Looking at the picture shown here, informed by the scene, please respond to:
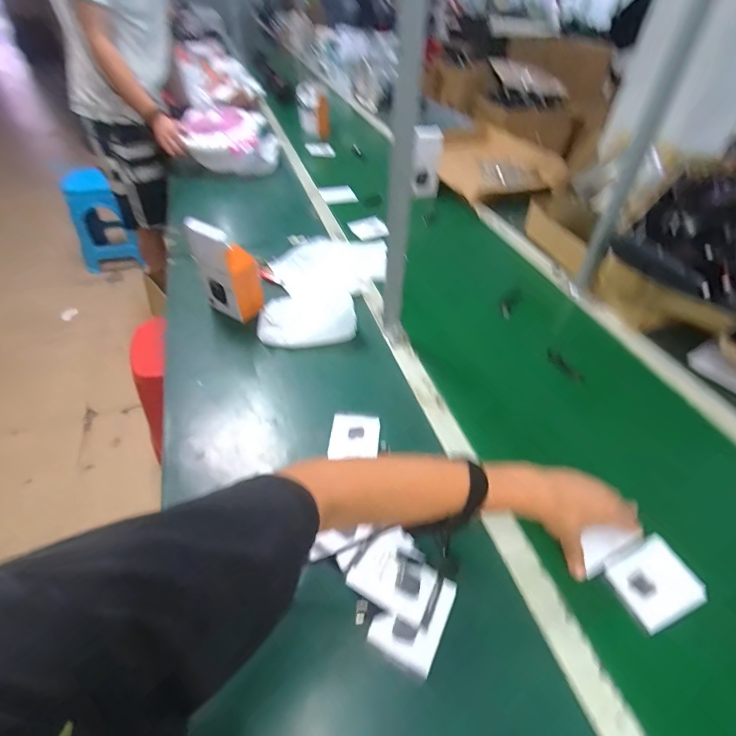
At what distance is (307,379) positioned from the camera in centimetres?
73.4

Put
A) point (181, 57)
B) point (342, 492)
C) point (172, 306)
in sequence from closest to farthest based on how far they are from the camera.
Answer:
point (342, 492) < point (172, 306) < point (181, 57)

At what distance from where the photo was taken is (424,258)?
1210mm

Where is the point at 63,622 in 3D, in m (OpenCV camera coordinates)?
(-0.123, 0.103, 0.167)

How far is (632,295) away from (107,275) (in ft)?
7.763

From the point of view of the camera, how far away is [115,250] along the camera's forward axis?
215.8 centimetres

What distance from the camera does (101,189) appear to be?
195.5 cm

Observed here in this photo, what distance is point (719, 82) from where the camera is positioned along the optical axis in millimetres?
1956

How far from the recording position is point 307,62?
2.331 metres

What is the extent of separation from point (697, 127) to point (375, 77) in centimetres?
167.1

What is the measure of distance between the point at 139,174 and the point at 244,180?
341 mm

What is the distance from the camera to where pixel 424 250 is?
120.0 cm

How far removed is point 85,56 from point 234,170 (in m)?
0.457

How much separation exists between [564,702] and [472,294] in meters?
0.976

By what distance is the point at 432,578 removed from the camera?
0.472m

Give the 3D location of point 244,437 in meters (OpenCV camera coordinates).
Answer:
(-0.185, 0.104, 0.620)

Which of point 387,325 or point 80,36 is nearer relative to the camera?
point 387,325

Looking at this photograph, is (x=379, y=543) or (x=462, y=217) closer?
(x=379, y=543)

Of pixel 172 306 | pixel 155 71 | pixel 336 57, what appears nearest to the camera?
pixel 172 306

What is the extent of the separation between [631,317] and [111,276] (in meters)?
2.353

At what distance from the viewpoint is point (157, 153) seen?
52.34 inches

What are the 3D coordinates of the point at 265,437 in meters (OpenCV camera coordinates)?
(-0.155, 0.105, 0.625)
